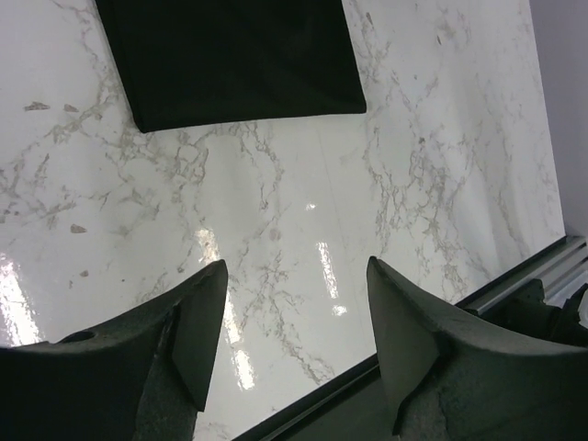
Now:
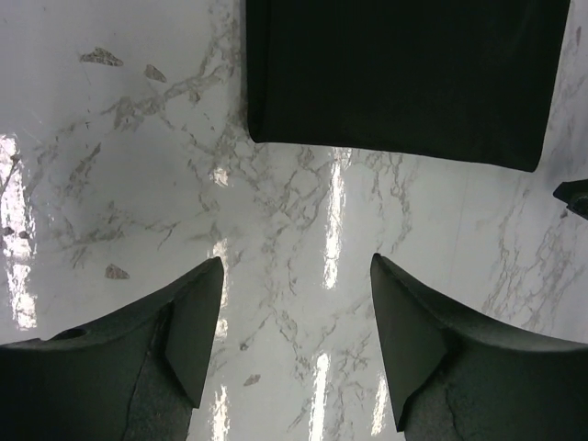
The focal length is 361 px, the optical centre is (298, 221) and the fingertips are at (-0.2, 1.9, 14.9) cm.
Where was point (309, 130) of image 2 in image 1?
[175, 117]
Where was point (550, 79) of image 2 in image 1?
[349, 51]
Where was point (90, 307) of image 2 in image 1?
[66, 253]
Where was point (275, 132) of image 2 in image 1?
[153, 124]
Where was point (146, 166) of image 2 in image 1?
[79, 161]
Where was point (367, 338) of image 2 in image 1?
[278, 255]
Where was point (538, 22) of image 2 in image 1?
[322, 17]
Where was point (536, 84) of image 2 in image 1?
[339, 56]
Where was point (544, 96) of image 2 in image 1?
[349, 63]
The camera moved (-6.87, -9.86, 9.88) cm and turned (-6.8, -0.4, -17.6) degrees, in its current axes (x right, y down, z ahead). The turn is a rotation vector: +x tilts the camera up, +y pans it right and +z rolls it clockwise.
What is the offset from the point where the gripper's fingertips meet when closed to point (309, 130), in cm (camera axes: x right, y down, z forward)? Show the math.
In image 1: (175, 117)
Lens distortion: small
With the camera's turn undone = (175, 117) rotated by (6.8, 0.4, 17.6) degrees = (217, 35)
Disparity in y = 35 - 130 = -95 px
Pixels from centre = 35 - 221 = -186 px
Depth = (focal length · move down - pixels from centre · move ahead) / disparity = (361 · (-9.86) - (-186) · 9.88) / (-95) = (-3559.46 - (-1837.68)) / (-95) = -1721.78 / (-95) = 18.1 cm
Right of the camera = (x - centre x) · depth / focal length = (309 - 298) · 18.1 / 361 = 0.6 cm
Down from the camera = (y - centre y) · depth / focal length = (130 - 221) · 18.1 / 361 = -4.6 cm
Offset = (right, down, depth) - fingertips = (0.6, -4.6, 18.1) - (-0.2, 1.9, 14.9) = (0.8, -6.5, 3.2) cm
Between the fingers? no
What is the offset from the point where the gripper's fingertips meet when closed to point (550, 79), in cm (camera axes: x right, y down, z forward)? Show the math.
In image 1: (349, 51)
Lens distortion: small
With the camera's turn undone = (349, 51) rotated by (6.8, 0.4, 17.6) degrees = (414, 22)
Disparity in x = 414 - 550 = -136 px
Pixels from centre = 414 - 298 = 116 px
Depth = (focal length · move right - pixels from centre · move ahead) / disparity = (361 · (-6.87) - 116 · 9.88) / (-136) = (-2480.07 - 1146.08) / (-136) = -3626.15 / (-136) = 26.7 cm
Right of the camera ≈ 18.9 cm
Down from the camera ≈ -10.7 cm
Offset = (right, down, depth) - fingertips = (18.9, -10.7, 26.7) - (-0.2, 1.9, 14.9) = (19.1, -12.6, 11.8) cm
Between the fingers? no
